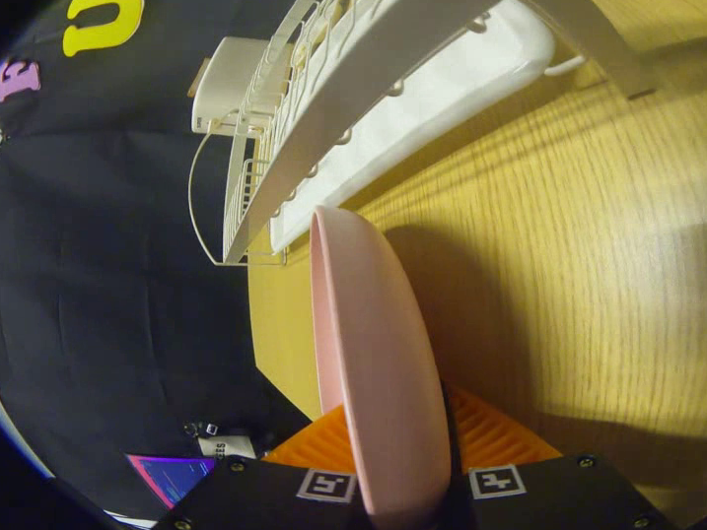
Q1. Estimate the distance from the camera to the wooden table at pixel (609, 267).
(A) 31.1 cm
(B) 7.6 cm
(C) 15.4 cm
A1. (B) 7.6 cm

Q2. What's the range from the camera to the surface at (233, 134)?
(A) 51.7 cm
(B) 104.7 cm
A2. (A) 51.7 cm

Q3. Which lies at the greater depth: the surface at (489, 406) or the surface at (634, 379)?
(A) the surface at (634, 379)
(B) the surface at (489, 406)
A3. (B) the surface at (489, 406)

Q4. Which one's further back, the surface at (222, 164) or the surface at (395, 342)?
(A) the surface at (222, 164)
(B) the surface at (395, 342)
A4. (A) the surface at (222, 164)

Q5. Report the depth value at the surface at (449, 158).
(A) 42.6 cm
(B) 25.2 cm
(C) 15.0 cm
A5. (C) 15.0 cm

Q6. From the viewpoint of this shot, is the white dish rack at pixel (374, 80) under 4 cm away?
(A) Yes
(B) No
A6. (B) No

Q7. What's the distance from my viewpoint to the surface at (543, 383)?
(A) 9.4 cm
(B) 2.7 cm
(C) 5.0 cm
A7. (A) 9.4 cm

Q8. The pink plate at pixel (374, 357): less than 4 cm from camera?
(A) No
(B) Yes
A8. (A) No

